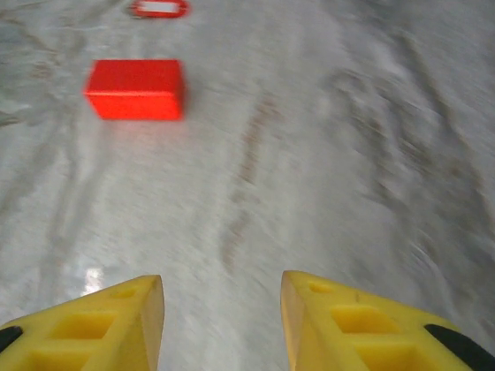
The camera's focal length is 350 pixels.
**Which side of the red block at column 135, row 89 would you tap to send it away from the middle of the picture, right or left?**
right

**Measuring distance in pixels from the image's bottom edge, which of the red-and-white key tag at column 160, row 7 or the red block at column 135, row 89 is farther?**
the red-and-white key tag

